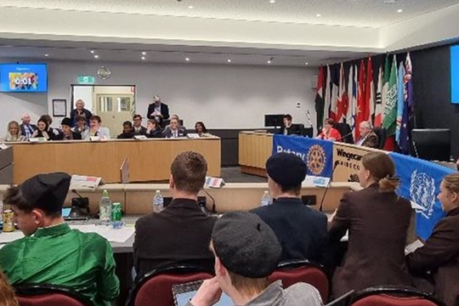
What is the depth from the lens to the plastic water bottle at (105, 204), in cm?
325.8
